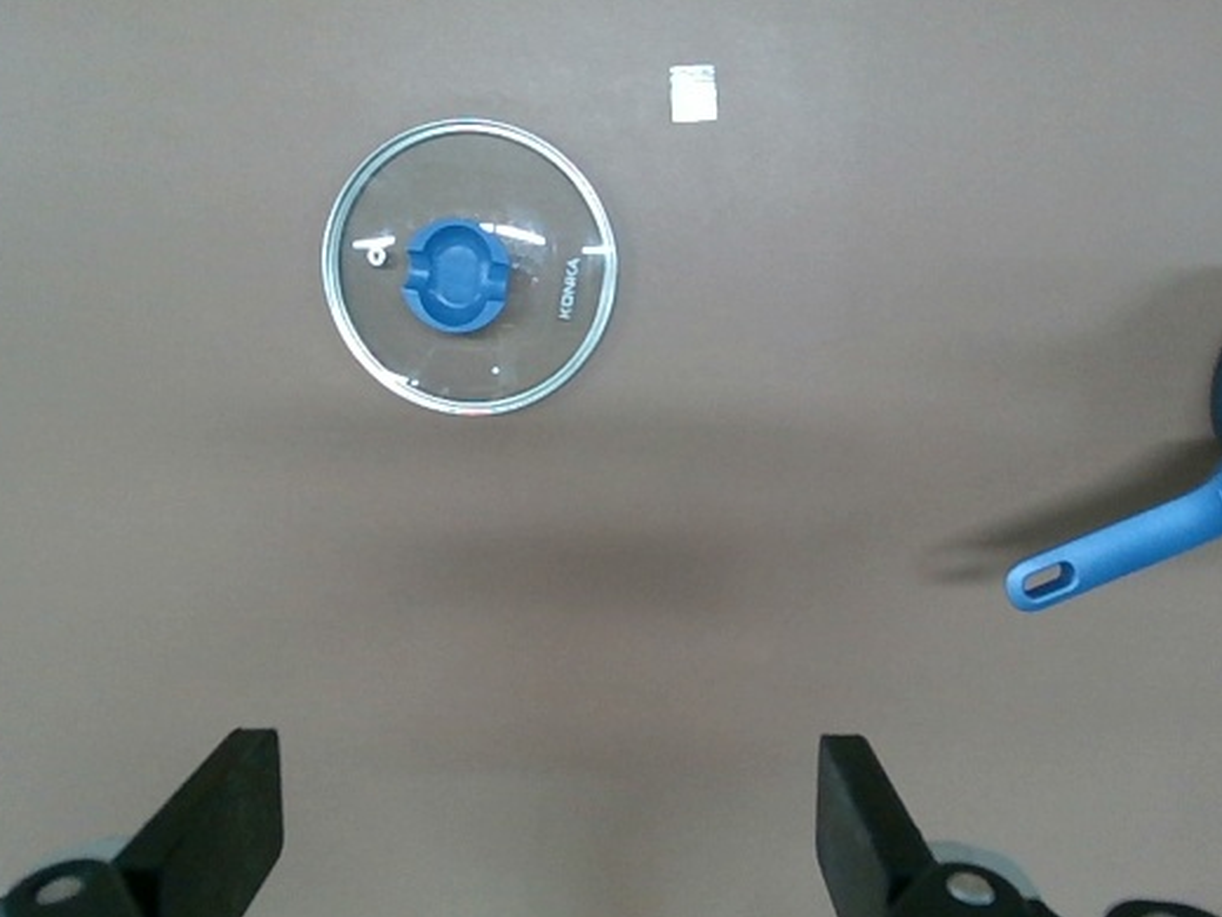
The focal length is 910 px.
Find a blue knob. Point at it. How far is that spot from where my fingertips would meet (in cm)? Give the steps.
Where the fingertips would meet: at (554, 752), depth ≈ 16.4 cm
Blue knob: at (454, 290), depth ≈ 49.5 cm
Forward = object depth - fingertip depth = 49.5 - 16.4 = 33.1 cm
Right of the fingertips ≈ -7.5 cm
Down from the fingertips ≈ -12.6 cm
Straight-line distance = √(forward² + right² + down²) = √(33.1² + (-7.5)² + (-12.6)²) = 36.2 cm
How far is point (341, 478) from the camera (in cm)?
56.3
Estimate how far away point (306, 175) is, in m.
0.529
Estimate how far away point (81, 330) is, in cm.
54.6
